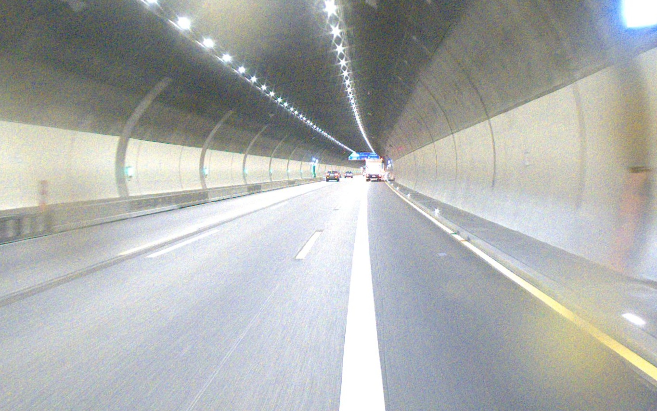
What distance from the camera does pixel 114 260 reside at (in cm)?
1360

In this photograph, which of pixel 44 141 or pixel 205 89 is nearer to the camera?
pixel 44 141

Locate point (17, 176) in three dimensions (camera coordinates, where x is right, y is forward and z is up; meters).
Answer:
(-11.36, 29.29, 1.03)

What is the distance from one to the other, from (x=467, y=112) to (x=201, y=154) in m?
35.9

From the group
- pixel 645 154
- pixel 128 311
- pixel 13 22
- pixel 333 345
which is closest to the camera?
pixel 333 345

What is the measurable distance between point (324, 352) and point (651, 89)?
648cm

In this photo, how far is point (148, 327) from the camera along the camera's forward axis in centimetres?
790

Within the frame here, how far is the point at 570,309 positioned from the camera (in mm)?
8763

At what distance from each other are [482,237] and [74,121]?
22299 mm

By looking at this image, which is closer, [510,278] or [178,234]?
[510,278]

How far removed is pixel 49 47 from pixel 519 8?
715 inches

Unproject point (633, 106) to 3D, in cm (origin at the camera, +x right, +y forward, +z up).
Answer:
(440, 1091, 136)

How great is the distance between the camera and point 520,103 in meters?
18.9

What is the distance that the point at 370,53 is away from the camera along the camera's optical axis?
123 feet

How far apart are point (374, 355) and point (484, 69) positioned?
1589 centimetres

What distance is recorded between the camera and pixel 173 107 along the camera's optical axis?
45.7 m

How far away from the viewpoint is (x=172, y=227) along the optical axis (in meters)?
21.4

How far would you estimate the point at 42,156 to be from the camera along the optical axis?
31.6m

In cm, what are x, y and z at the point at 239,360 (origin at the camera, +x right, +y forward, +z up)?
(-73, 655, -122)

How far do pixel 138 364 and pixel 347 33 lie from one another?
29.6m

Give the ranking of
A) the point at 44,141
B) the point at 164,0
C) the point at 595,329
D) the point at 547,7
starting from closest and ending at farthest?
the point at 595,329 → the point at 547,7 → the point at 164,0 → the point at 44,141

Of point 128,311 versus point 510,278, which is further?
point 510,278

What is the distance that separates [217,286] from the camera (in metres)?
10.6
